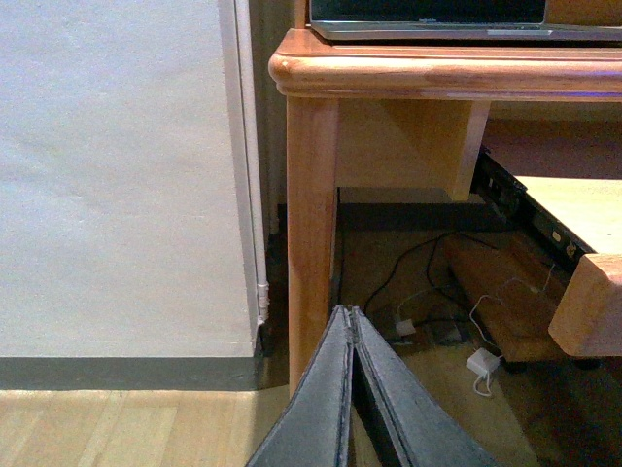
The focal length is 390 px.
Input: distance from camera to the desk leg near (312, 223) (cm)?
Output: 32.2
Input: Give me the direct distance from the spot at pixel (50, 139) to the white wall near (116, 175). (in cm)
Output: 10.1
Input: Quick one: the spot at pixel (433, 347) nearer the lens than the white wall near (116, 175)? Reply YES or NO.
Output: NO
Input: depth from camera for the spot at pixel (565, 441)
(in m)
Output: 0.809
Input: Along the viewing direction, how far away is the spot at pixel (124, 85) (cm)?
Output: 53.7
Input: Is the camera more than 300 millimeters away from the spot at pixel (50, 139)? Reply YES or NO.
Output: YES
